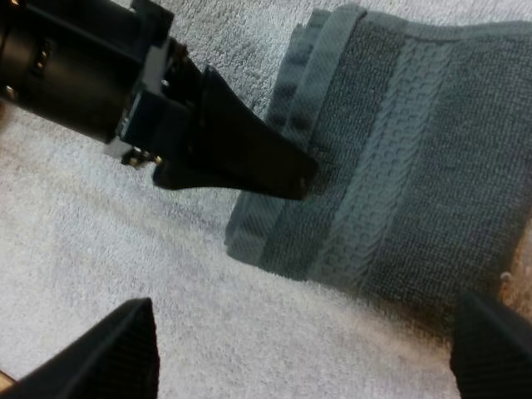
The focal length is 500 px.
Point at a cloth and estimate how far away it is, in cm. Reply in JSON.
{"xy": [409, 112], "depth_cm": 27.4}
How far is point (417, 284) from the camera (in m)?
0.26
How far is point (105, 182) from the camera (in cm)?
36.1
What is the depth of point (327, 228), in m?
0.28
